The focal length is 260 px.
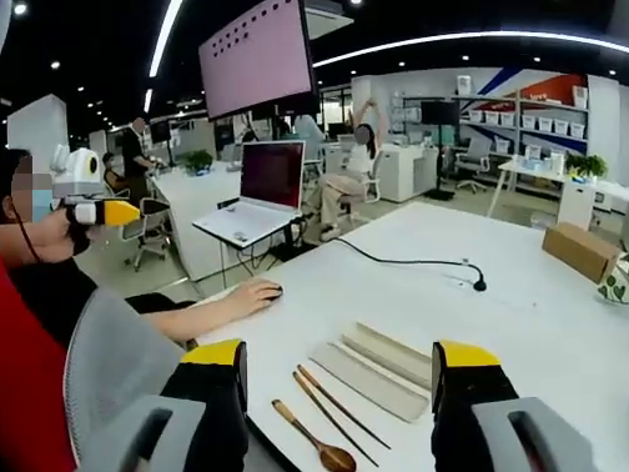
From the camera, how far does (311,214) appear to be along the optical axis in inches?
107.48

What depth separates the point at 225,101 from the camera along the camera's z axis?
0.881 m

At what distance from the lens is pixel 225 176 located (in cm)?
267.3

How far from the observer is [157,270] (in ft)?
7.967

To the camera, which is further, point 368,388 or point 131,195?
point 131,195

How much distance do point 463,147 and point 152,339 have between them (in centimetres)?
552.1

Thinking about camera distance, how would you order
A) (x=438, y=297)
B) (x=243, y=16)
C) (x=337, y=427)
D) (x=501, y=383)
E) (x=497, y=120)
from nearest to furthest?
1. (x=501, y=383)
2. (x=337, y=427)
3. (x=438, y=297)
4. (x=243, y=16)
5. (x=497, y=120)

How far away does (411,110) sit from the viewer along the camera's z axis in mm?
5831

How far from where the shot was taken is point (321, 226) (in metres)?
2.726

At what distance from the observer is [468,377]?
0.208 ft

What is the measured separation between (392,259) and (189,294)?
187.4 centimetres

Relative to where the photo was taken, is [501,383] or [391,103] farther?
[391,103]

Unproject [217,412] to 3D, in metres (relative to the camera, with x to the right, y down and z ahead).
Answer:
(-0.030, 0.054, 0.063)

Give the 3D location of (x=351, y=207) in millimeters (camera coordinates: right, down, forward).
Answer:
(389, -297, 2761)

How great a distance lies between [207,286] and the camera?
215.3cm

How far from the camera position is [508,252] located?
72.5 centimetres

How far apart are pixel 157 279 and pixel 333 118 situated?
18.239 feet

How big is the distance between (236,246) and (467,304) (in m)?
0.637

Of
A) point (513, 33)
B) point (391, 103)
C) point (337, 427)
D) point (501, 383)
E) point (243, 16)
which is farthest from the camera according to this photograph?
point (391, 103)

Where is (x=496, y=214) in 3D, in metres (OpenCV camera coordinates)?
(2.484, -0.282, 2.999)

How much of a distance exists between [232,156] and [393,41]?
363.8 cm

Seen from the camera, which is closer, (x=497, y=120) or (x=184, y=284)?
(x=184, y=284)

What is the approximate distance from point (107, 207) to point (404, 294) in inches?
24.96
